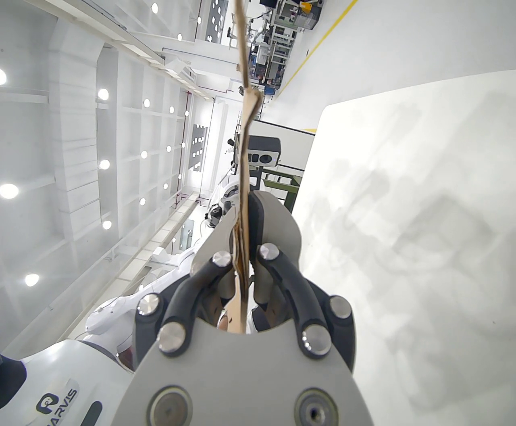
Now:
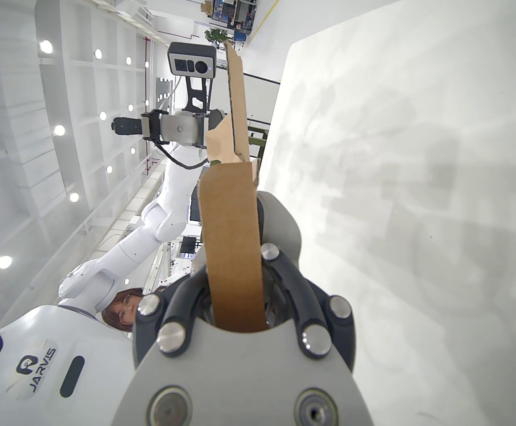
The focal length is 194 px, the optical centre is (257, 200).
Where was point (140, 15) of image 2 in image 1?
[185, 73]
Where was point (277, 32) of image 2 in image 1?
[304, 88]
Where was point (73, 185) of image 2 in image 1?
[108, 214]
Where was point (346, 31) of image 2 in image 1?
[384, 100]
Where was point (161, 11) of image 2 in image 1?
[203, 70]
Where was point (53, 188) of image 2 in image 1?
[90, 214]
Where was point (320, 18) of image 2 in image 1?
[345, 76]
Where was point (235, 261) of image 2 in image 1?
moved
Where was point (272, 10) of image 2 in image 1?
[300, 69]
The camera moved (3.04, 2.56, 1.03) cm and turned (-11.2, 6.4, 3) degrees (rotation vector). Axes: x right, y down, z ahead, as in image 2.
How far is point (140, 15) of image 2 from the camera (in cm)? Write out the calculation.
Same point in image 1: (185, 73)
Lens distortion: too large to triangulate
Depth: about 419.6 cm
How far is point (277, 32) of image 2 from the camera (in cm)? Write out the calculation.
Same point in image 1: (304, 88)
Lens distortion: too large to triangulate
Depth: about 266.2 cm
